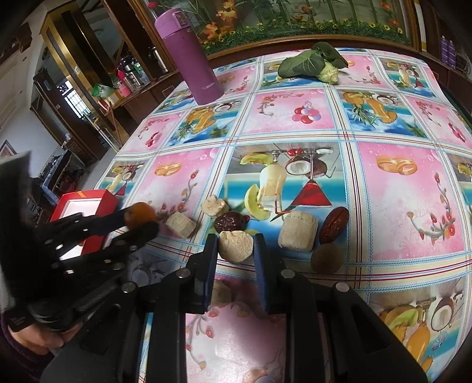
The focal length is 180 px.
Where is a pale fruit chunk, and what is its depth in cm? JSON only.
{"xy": [236, 249], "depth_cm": 11.5}
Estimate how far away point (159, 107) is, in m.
0.439
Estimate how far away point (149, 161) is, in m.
0.291
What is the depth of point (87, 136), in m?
2.627
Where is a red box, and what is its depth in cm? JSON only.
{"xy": [88, 200], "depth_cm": 28.2}
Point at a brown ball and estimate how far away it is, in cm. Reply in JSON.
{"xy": [327, 259], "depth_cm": 10.3}
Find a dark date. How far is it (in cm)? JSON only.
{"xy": [229, 222], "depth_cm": 14.6}
